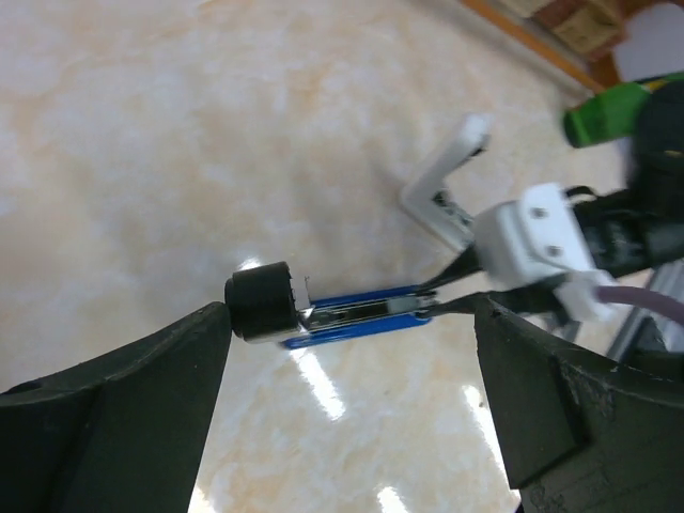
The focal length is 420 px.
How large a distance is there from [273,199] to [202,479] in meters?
0.195

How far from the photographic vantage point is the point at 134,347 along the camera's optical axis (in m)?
0.100

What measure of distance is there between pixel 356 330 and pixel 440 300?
11.3 centimetres

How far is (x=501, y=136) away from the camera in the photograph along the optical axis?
50.3cm

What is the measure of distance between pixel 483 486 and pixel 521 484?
34.3cm

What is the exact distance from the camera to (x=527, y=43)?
493 millimetres

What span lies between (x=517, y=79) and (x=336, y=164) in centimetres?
33.7

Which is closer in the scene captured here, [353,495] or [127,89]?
[127,89]

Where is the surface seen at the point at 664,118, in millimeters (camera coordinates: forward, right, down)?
(203, 156, -68)

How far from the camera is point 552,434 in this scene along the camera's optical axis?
8.9 centimetres

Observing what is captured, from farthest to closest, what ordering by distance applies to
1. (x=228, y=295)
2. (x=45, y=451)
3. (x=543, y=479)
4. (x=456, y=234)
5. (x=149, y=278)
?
(x=456, y=234) → (x=149, y=278) → (x=228, y=295) → (x=543, y=479) → (x=45, y=451)

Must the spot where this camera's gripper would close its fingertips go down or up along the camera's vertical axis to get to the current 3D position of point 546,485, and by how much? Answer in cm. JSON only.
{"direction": "down", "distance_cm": 3.2}

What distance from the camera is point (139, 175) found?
0.266m

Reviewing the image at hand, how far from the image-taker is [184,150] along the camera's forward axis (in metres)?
0.284

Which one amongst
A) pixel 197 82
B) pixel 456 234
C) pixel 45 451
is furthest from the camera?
pixel 456 234

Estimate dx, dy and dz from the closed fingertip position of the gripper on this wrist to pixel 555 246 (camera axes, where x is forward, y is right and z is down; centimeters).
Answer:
(5.3, 10.0, -2.4)

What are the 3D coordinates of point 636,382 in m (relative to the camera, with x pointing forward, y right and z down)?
(0.075, 0.053, 0.023)

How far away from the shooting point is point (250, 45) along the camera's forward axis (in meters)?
0.326

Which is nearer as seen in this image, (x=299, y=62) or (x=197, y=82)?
(x=197, y=82)

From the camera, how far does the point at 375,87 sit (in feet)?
1.299

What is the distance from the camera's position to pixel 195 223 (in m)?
0.281

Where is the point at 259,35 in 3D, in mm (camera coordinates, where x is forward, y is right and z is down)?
(332, -71, -177)

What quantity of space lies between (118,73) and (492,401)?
289 millimetres

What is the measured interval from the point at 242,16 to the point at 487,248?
0.870 ft

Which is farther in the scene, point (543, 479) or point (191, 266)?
point (191, 266)

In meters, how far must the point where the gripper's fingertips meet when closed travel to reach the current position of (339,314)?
0.162

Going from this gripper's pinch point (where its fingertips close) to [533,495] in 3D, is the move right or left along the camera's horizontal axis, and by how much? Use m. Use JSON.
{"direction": "right", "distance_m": 0.044}
